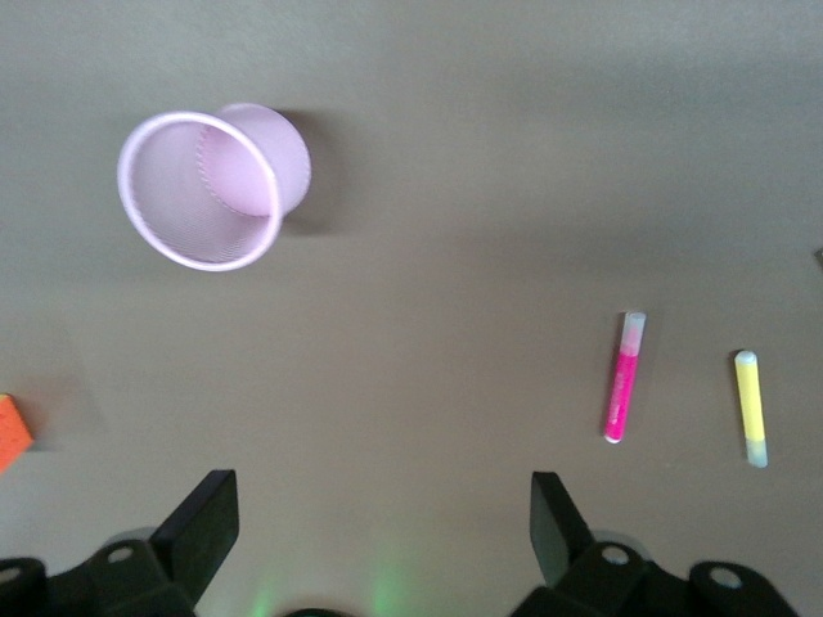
If the robot kept only the left half of the image, would the pink cup still be visible?

yes

Which of left or right would make the claim 'the pink cup isn't on the gripper's ___' a lie, judging by the camera view?

left

